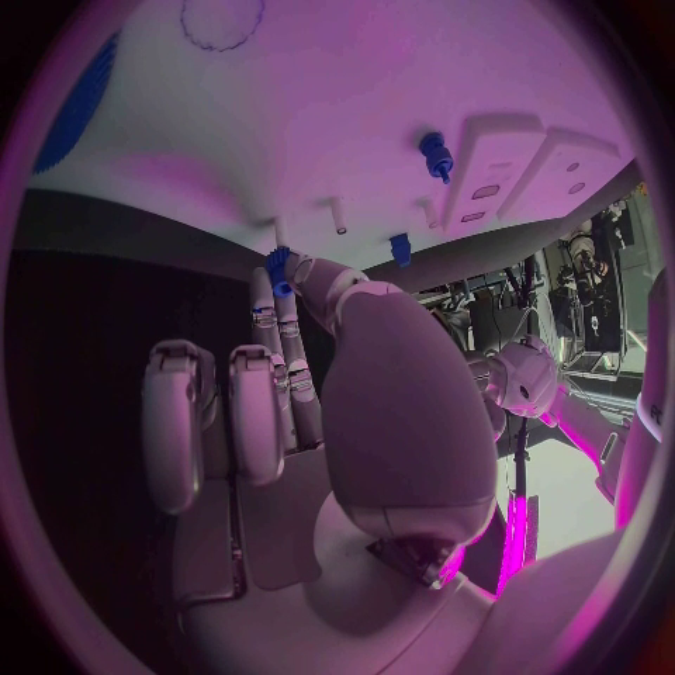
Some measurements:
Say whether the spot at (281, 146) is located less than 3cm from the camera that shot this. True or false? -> False.
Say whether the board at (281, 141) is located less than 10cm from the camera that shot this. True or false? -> True.
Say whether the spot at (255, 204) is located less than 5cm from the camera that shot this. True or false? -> False.
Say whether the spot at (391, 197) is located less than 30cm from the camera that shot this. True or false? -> True.
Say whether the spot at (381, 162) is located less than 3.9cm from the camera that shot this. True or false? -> False.
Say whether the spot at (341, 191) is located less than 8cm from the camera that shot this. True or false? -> False.
